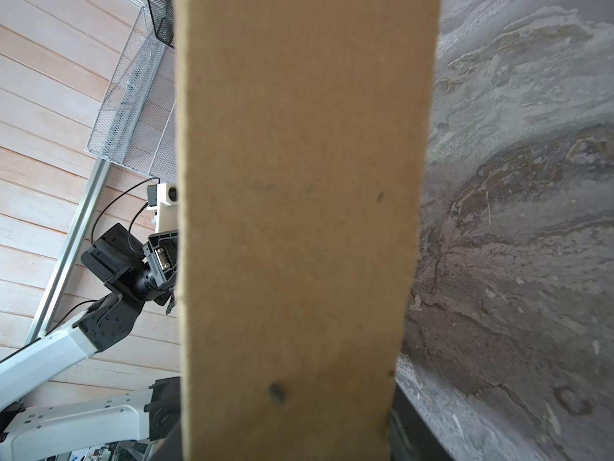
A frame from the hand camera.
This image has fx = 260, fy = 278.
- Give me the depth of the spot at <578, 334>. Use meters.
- Approximately 0.15 m.
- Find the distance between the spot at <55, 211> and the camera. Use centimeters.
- Close to 61 cm.
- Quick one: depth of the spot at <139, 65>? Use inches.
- Looks like 24 in.
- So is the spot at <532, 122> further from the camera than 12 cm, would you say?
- Yes
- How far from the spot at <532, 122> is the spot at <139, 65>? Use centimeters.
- 77 cm or so.
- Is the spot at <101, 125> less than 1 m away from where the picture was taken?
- Yes
